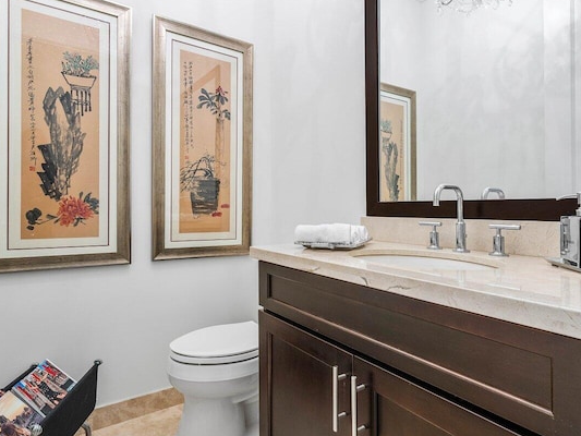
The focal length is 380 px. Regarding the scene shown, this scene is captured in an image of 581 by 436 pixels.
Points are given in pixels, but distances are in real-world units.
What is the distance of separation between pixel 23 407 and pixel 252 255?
1.05m

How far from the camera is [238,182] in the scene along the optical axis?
6.81 ft

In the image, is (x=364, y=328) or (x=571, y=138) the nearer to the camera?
(x=364, y=328)

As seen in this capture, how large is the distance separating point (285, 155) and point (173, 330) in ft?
3.65

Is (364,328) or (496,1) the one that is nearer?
(364,328)

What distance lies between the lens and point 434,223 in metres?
1.27

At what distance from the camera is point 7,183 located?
1455 mm

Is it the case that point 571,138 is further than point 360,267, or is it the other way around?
point 571,138

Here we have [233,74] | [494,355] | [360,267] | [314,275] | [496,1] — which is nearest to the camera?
[494,355]

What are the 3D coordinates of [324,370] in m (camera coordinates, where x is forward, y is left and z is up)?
(0.97, -0.09, -0.39)

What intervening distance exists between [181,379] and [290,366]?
0.55 meters

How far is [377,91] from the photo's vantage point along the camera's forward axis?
158 centimetres

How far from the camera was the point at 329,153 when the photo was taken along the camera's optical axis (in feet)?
6.27

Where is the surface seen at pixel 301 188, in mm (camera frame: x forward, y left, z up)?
(2052, -58, 164)

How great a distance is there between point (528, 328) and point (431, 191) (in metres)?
0.88

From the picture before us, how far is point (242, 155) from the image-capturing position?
82.2 inches

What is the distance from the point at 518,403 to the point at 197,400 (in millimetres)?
1213

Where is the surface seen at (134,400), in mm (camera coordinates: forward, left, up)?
(1767, 745, -871)

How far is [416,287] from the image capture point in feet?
2.40

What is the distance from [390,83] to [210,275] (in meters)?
1.28

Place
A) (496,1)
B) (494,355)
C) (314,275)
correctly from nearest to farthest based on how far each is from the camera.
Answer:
(494,355) → (314,275) → (496,1)

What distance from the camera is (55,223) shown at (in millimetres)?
1572

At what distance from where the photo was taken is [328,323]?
973 millimetres
